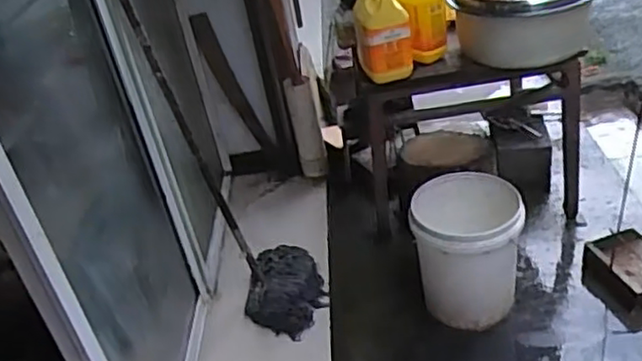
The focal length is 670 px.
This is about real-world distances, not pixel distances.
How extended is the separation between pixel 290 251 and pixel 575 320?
2.948 ft

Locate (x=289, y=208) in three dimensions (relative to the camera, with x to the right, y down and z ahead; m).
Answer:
(-0.123, 0.110, 2.609)

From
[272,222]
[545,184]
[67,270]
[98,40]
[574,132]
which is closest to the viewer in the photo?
[67,270]

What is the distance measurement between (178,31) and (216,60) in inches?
7.03

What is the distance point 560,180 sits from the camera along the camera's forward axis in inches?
90.03

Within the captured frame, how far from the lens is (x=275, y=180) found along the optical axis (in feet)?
8.62

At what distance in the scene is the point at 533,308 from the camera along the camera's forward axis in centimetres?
191.8

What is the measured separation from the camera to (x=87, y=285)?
1370 mm

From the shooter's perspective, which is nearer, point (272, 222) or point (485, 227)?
point (485, 227)

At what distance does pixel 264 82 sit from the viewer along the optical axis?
2.54m

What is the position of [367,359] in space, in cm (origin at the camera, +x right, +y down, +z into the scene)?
(12.9, 49.4, 184.8)

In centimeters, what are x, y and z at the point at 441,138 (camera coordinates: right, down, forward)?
(38.6, -13.4, 215.3)

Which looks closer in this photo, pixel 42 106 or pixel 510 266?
pixel 42 106

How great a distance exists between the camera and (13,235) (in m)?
1.14

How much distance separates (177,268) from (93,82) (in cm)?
62.1

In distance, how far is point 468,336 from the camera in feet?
6.18

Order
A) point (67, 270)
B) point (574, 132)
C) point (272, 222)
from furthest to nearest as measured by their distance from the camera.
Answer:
point (272, 222) → point (574, 132) → point (67, 270)

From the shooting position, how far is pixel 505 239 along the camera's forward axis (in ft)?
5.63

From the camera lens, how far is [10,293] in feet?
5.45

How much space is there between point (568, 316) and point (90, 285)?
1402mm

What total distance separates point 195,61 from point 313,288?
3.205 feet

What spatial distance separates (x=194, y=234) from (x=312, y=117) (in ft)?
2.20

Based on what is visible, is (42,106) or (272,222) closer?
(42,106)
